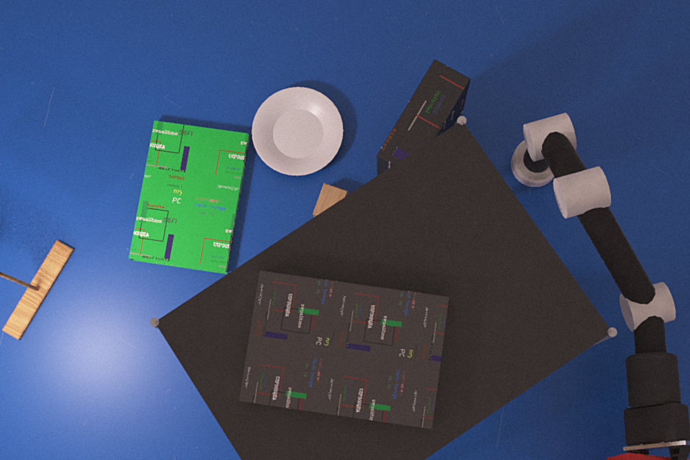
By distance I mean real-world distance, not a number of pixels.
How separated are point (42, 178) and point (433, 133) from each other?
25.30 inches

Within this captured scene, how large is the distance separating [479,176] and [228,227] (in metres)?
0.610

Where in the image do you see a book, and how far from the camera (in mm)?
(345, 349), 1176 mm

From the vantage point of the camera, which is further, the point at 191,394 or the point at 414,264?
the point at 191,394

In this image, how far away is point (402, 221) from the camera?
1.220 m

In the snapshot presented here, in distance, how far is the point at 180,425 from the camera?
170.9 cm

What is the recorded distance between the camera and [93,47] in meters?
1.819

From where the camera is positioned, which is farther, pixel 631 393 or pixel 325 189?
pixel 325 189

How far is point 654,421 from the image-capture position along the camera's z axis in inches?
59.52

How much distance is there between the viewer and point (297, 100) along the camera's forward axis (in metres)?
1.781

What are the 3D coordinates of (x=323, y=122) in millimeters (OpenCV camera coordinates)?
(-33, -169, 1778)

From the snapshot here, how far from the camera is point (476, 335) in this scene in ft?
3.923

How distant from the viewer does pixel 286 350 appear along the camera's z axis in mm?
1178

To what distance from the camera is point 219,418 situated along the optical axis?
3.901 feet

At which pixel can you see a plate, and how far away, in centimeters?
(297, 131), 177.9 centimeters

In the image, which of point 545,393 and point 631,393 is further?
point 545,393

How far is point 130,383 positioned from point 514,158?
67.8cm

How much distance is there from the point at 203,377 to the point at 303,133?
2.175 ft

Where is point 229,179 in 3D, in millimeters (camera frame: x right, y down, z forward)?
(-178, -78, 1753)
